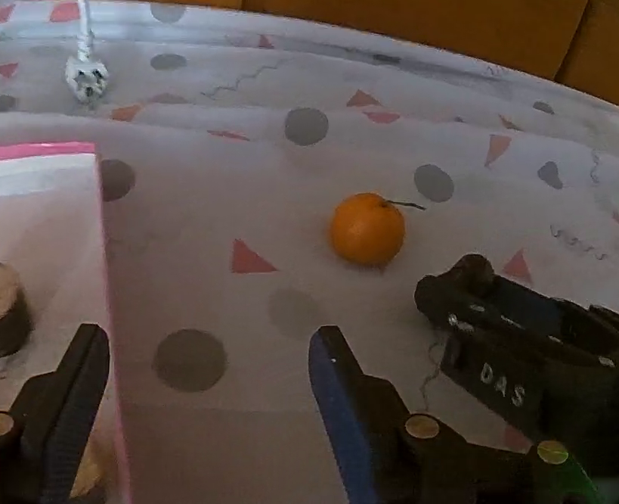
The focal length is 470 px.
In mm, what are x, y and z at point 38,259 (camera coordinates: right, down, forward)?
(-129, 6, 197)

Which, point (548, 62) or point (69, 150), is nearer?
point (69, 150)

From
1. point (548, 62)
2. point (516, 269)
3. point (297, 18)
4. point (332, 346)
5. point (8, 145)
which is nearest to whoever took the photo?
point (332, 346)

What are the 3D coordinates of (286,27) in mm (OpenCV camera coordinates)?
(-14, -203, 389)

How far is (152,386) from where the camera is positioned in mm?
178

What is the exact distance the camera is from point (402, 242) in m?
0.25

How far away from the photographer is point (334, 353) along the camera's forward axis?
0.352 feet

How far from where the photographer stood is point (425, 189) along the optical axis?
1.036 feet

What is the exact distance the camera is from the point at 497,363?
0.466 feet

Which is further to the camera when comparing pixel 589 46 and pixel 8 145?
pixel 589 46

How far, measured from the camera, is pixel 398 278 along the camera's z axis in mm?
258

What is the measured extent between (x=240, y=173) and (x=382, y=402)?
0.20 metres

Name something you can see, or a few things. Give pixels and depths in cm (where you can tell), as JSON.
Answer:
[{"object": "plug", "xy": [87, 82], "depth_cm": 28.6}, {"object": "pink-rimmed white box", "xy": [106, 259]}]

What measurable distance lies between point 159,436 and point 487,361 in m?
0.12

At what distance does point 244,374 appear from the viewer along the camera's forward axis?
0.639 feet

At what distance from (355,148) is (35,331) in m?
0.23

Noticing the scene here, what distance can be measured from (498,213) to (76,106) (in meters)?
0.31

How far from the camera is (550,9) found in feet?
1.39
